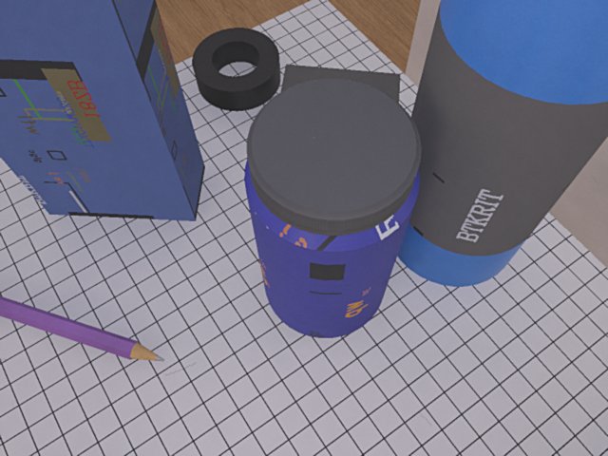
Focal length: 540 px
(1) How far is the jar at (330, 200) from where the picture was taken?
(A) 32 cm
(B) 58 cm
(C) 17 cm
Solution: C
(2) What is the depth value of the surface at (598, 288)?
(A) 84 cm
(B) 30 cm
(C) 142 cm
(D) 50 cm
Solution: B
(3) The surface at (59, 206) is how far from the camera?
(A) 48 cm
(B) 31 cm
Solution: B
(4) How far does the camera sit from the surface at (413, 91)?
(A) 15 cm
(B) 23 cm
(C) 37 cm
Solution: C
